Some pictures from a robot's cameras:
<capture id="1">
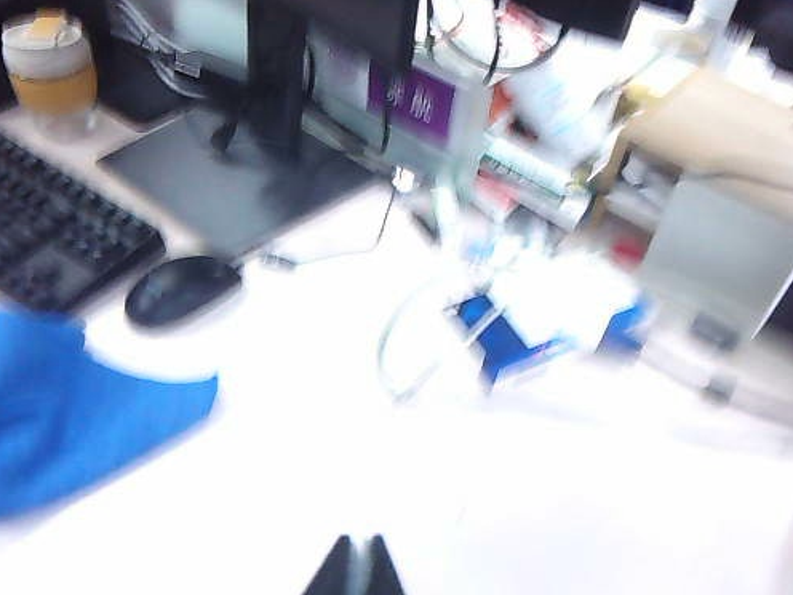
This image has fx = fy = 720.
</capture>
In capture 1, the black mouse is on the left.
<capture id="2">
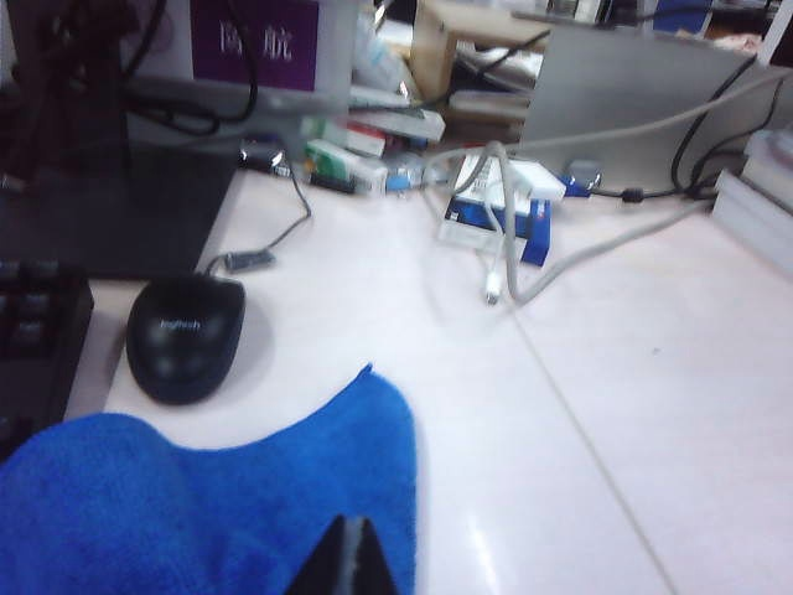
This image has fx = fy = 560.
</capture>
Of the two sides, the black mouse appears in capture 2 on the left.
